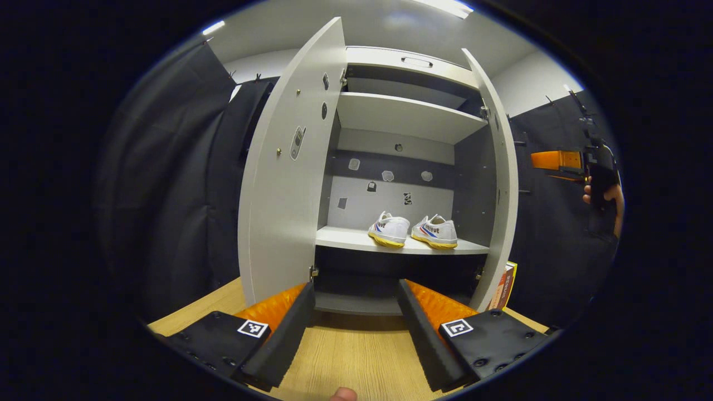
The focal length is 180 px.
**Question:** What is the distance between the camera and the spot at pixel (225, 114)?
[A] 73 centimeters
[B] 34 centimeters
[C] 50 centimeters
[D] 108 centimeters
**Answer:** [A] 73 centimeters

**Question:** Is the camera closer to the spot at pixel (220, 153) than to the spot at pixel (440, 236)?
[A] No
[B] Yes
**Answer:** [A] No

**Question:** Which has the lower depth value, the spot at pixel (356, 245) or the spot at pixel (423, 88)?
[A] the spot at pixel (356, 245)
[B] the spot at pixel (423, 88)
**Answer:** [A] the spot at pixel (356, 245)

**Question:** If I drew a straight line from the spot at pixel (356, 245) to the spot at pixel (423, 88), how long would it be?
[A] 66 centimeters
[B] 102 centimeters
**Answer:** [A] 66 centimeters

**Question:** Does the spot at pixel (225, 217) sit beyond the 50 centimeters mark from the camera?
[A] No
[B] Yes
**Answer:** [B] Yes

**Question:** Depth to the spot at pixel (281, 87), please.
[A] 23 centimeters
[B] 15 centimeters
[C] 10 centimeters
**Answer:** [B] 15 centimeters

